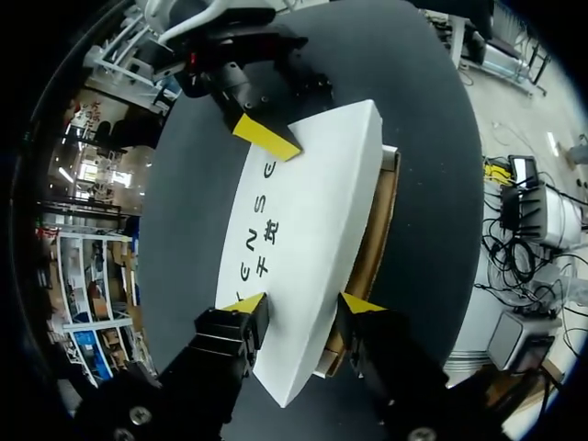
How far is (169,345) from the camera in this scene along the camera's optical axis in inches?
13.33

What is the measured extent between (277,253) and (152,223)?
1.475ft

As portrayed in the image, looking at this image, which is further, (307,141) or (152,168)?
(152,168)

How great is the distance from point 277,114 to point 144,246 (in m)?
0.539

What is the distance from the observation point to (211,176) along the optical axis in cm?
27.9

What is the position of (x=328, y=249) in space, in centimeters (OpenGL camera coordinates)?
(1.4, -1.2, -10.1)

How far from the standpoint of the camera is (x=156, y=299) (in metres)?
0.362

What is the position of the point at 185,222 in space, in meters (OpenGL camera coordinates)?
(-0.211, 0.008, -0.303)

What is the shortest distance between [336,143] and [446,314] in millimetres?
175

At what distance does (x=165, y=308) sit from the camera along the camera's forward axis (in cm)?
33.6

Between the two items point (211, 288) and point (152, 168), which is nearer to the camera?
point (211, 288)

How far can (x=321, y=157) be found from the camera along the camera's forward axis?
11.0 centimetres

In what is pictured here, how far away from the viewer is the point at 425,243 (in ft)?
0.483

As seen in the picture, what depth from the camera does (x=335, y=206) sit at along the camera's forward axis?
10.1 cm

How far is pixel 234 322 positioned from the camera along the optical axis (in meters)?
0.077

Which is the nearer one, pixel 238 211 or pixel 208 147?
pixel 238 211

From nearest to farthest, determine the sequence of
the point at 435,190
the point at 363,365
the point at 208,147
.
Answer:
the point at 363,365, the point at 435,190, the point at 208,147

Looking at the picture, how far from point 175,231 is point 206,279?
13.0 cm

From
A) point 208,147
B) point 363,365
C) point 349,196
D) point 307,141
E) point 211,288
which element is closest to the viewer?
point 363,365

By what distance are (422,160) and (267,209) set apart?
149 millimetres

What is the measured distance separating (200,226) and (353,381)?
0.305m

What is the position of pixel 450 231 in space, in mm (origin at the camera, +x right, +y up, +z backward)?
(133, -3, -137)

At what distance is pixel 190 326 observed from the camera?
0.943 ft
